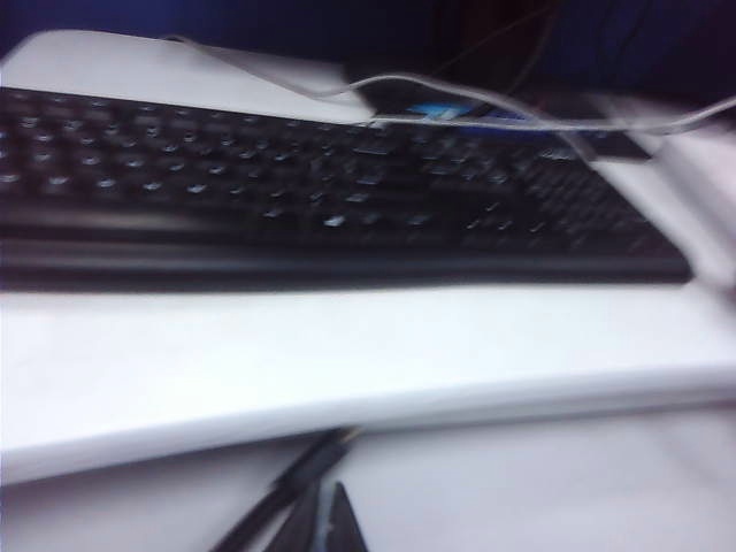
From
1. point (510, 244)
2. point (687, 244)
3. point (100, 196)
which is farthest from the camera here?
point (687, 244)

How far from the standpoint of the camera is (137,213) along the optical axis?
229mm

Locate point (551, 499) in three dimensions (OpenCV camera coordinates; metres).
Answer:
(0.074, 0.095, 0.223)

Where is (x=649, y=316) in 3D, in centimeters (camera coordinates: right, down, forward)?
(13.8, 2.0, 26.8)

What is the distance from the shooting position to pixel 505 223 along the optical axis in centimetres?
28.3

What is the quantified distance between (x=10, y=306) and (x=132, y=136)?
0.364ft

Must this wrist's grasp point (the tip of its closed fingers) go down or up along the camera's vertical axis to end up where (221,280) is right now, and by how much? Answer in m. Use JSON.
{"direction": "up", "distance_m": 0.037}

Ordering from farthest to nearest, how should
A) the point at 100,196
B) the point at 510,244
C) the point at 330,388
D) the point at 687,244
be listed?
1. the point at 687,244
2. the point at 510,244
3. the point at 100,196
4. the point at 330,388

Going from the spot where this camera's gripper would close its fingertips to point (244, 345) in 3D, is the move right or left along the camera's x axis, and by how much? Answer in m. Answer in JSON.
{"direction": "left", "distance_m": 0.044}

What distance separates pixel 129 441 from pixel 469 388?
12.6 cm

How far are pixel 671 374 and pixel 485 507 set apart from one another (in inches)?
4.11

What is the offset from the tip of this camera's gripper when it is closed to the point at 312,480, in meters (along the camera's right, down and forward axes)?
(-0.016, 0.041, 0.108)

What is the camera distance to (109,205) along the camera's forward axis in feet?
0.750

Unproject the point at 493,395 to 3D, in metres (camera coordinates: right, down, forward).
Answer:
(0.048, 0.049, 0.216)

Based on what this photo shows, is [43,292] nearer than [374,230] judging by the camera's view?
Yes

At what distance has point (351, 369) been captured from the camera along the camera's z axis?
8.16 inches

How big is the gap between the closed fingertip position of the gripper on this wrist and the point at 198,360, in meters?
0.119

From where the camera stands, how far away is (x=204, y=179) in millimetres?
255

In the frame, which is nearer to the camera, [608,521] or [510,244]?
[608,521]

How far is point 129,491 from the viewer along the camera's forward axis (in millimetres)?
196

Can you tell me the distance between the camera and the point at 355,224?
25.3 centimetres

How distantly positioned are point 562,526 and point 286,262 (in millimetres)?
160

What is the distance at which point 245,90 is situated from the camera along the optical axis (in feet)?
1.397

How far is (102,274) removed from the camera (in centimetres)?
21.4

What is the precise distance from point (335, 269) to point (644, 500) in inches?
6.74

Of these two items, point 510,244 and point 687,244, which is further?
point 687,244

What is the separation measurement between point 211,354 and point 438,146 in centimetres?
20.8
